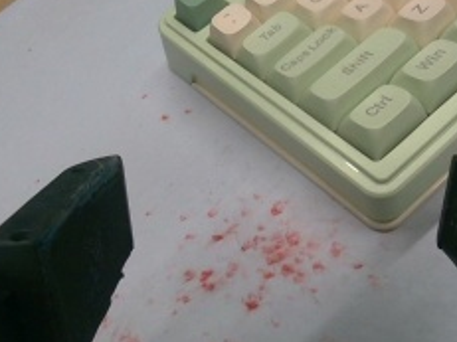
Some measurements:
required jaw opening for the Ctrl key near x=386, y=115	0.9 inches.
